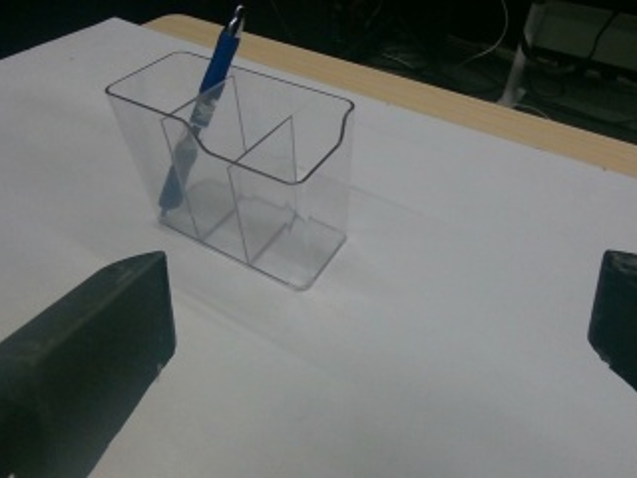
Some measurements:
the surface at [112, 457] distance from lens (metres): 0.21
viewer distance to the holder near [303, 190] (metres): 0.21
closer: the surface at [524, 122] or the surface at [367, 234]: surface at [367, 234]
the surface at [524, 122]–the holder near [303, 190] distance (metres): 0.33
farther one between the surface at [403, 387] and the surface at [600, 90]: surface at [600, 90]
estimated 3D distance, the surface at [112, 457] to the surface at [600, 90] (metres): 2.10
